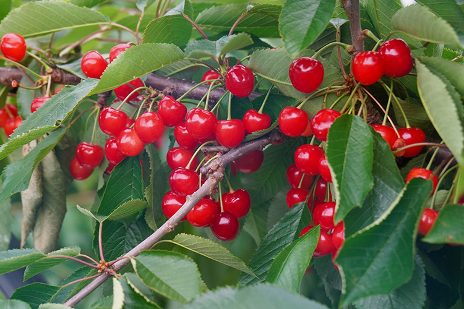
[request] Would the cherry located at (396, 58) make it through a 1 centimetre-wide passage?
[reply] no
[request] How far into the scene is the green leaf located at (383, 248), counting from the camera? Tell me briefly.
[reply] About 30.5 centimetres from the camera.
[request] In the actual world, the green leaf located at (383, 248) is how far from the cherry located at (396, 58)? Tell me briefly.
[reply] That's roughly 11.8 centimetres.
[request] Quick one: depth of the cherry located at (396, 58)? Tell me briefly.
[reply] That's 35.1 centimetres.
